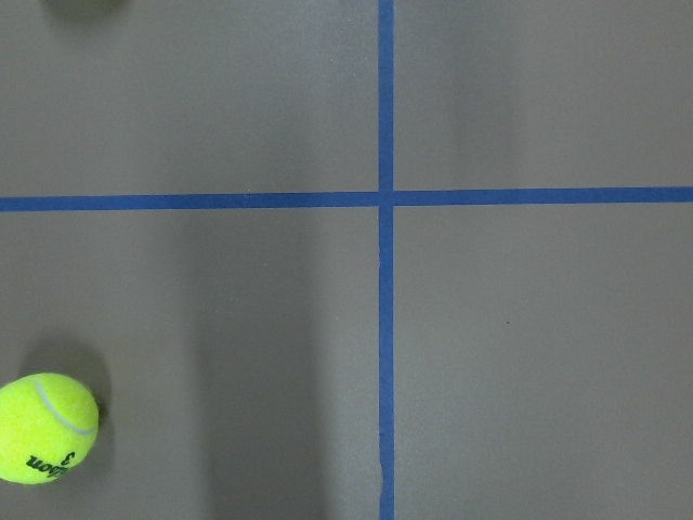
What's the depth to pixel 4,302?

0.357 m

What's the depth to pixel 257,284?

0.346 m

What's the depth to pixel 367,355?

0.345 m

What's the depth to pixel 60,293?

0.354 m

